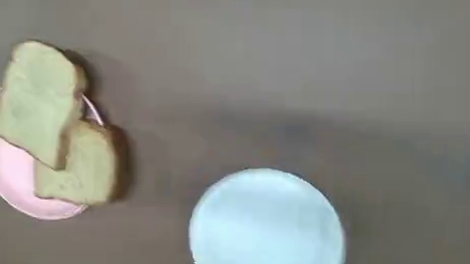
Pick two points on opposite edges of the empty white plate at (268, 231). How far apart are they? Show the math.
Real size ≈ 18.8 cm
Opposite edges: (189, 237), (345, 237)
Apparent size = 345 - 189 = 156 px
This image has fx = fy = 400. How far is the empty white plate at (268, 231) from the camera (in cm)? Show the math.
Distance from the camera = focal length * real size / apparent size = 400 * 18.8 / 156 = 48.2 cm
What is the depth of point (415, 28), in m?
0.413
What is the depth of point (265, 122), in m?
0.471
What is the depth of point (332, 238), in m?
0.466
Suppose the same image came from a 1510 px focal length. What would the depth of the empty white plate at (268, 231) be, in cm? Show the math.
Distance from the camera = focal length * real size / apparent size = 1510 * 18.8 / 156 = 182.0 cm
